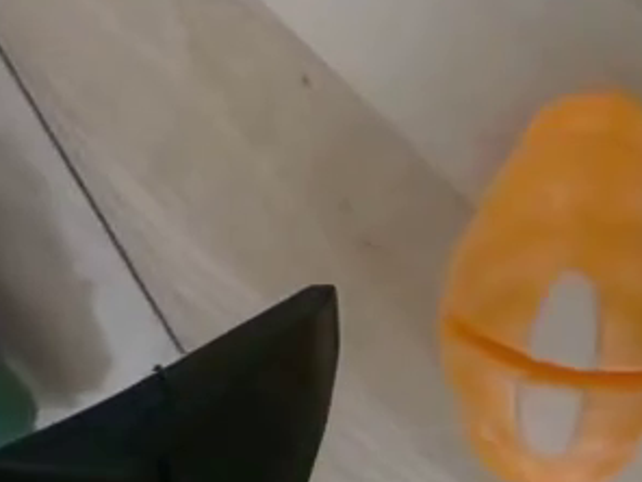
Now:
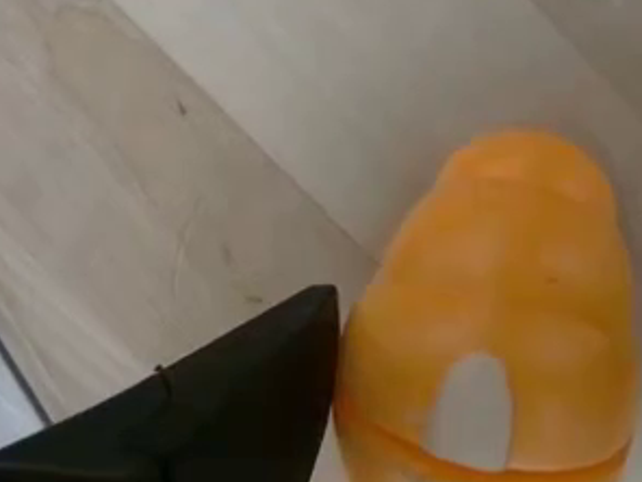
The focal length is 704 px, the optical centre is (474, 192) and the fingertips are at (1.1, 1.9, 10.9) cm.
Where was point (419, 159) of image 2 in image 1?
[512, 119]
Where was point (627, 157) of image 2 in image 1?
out of view
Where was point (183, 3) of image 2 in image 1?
out of view
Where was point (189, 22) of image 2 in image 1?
[316, 5]
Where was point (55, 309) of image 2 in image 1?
[192, 257]
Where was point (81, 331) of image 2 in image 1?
[213, 275]
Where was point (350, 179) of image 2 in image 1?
[453, 139]
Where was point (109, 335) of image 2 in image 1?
[237, 278]
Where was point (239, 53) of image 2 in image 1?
[358, 30]
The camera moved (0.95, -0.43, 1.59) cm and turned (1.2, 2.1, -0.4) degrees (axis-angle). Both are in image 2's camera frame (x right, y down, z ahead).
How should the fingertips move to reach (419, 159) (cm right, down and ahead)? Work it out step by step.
Same point in image 1: (512, 119)
Lens distortion: small
Without the rotation = (512, 119) rotated by (-1.2, -2.1, 0.4) degrees = (487, 134)
Disparity in x = 487 - 419 = 68 px
Pixels from centre = 487 - 474 = 13 px
Depth = (focal length * move right - pixels from centre * move ahead) / disparity = (704 * 0.95 - 13 * 1.59) / 68 = (668.8 - 20.67) / 68 = 648.13 / 68 = 9.5 cm
Right of the camera = (x - centre x) * depth / focal length = (419 - 474) * 9.5 / 704 = -0.7 cm
Down from the camera = (y - centre y) * depth / focal length = (159 - 192) * 9.5 / 704 = -0.4 cm
Offset = (right, down, depth) - fingertips = (-0.7, -0.4, 9.5) - (1.1, 1.9, 10.9) = (-1.8, -2.3, -1.4) cm
If I closed now, would that point be between the fingertips? no
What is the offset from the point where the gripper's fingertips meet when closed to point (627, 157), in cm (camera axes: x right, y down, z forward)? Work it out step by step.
Same point in image 1: out of view, so can't triangulate
Depth ~ 9.2 cm
Right of the camera = (x - centre x) * depth / focal length = (627 - 474) * 9.2 / 704 = 2.0 cm
Down from the camera = (y - centre y) * depth / focal length = (157 - 192) * 9.2 / 704 = -0.5 cm
Offset = (right, down, depth) - fingertips = (2.0, -0.5, 9.2) - (1.1, 1.9, 10.9) = (0.9, -2.4, -1.7) cm
If I closed now, would that point be between the fingertips? no
